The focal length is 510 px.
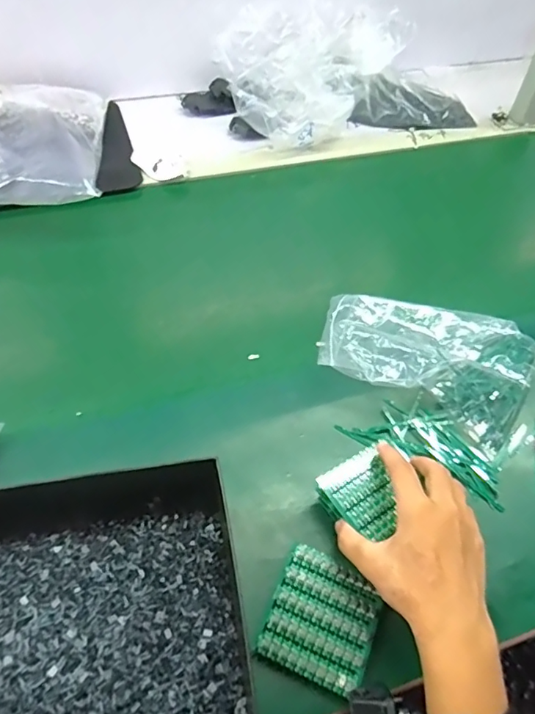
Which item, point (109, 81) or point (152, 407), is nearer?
point (152, 407)

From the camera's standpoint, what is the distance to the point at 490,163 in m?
0.955

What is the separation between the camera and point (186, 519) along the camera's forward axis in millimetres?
409

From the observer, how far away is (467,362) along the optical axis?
1.803ft

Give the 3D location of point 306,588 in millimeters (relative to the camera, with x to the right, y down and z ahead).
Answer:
(31, 186, 408)

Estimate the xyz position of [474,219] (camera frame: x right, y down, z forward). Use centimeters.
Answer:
(41.1, -27.4, 101.0)

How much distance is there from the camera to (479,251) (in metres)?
1.037

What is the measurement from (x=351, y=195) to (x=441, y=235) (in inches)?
8.64

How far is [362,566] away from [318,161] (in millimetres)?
694

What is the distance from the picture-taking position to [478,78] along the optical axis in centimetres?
113.7

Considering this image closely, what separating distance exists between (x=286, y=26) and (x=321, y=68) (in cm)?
15.2

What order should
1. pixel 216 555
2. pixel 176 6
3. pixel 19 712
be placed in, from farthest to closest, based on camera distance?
pixel 176 6 → pixel 216 555 → pixel 19 712

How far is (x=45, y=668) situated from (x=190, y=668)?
9.3 centimetres

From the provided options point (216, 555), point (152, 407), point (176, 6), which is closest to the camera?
point (216, 555)

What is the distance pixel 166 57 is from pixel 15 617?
38.19 inches

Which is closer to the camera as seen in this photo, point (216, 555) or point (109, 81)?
point (216, 555)

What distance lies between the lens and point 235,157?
83.3 cm

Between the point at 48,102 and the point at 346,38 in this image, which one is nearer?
the point at 48,102

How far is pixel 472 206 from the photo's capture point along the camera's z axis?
99.7cm

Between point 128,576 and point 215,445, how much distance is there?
0.151 meters

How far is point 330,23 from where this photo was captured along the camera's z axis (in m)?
0.927

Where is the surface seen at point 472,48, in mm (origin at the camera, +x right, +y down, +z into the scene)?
(438, -657, 1084)

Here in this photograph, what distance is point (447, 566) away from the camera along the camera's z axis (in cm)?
35.3
